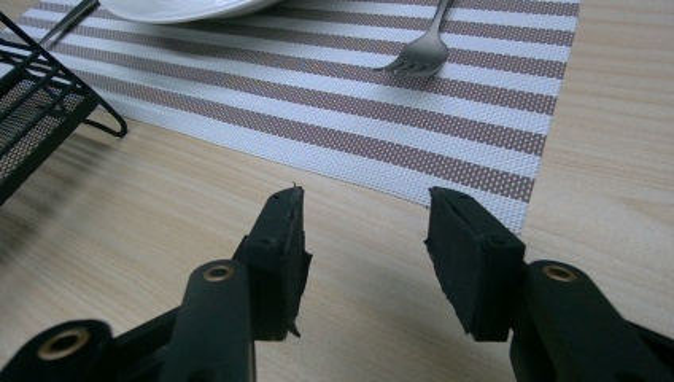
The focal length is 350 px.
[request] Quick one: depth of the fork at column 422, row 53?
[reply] 18.0 centimetres
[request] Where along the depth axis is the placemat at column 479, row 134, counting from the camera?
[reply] 15.3 centimetres
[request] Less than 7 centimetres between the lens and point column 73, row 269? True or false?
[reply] False
